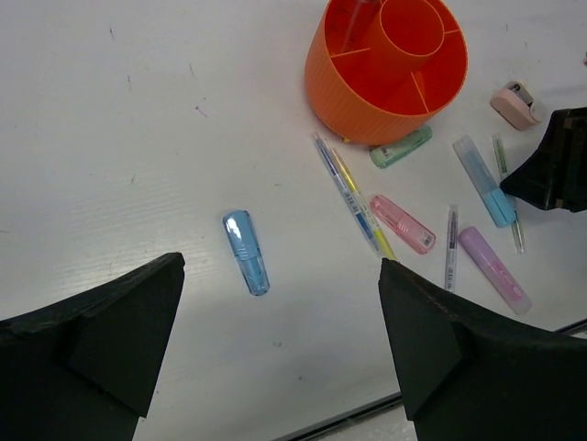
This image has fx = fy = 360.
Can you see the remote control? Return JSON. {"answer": false}
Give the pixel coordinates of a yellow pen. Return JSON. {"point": [348, 177]}
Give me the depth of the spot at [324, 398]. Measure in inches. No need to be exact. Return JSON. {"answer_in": 14}
